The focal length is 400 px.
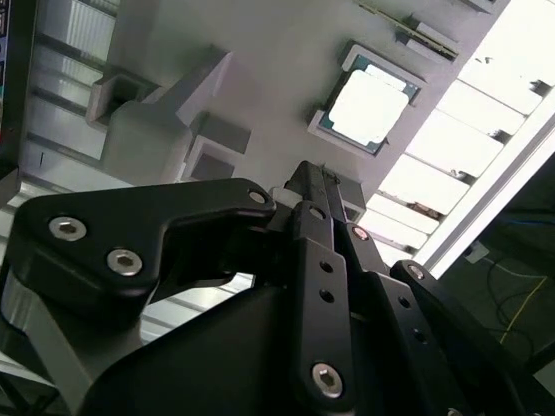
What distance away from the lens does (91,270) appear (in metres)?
0.07

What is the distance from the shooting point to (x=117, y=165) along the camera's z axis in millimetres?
155

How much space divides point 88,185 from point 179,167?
8.24 inches

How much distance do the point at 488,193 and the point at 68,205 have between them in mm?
319

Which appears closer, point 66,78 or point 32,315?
point 32,315

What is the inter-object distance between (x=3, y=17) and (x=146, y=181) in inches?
7.06

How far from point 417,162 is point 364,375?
0.834 ft

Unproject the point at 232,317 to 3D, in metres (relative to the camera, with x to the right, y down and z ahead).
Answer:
(-0.009, 0.021, 0.076)

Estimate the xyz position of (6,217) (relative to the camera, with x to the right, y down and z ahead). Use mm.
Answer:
(-243, 9, 356)

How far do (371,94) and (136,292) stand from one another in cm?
22.6

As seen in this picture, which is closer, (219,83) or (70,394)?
(70,394)

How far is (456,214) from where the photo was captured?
1.074 feet

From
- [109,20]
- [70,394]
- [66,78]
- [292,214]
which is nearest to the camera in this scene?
[70,394]

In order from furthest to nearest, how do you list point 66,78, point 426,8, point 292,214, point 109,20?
point 66,78, point 109,20, point 426,8, point 292,214

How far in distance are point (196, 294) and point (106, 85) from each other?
21.9 centimetres

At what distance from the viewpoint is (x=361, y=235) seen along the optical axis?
12.5 cm

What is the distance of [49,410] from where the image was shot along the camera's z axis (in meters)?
1.87

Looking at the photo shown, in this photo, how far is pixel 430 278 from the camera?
117mm

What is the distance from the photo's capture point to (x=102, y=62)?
0.28 m

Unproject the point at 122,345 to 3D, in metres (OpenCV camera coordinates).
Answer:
(-0.027, 0.024, 0.069)

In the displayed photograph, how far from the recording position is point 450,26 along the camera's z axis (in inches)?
9.64

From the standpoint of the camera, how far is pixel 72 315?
0.227 ft
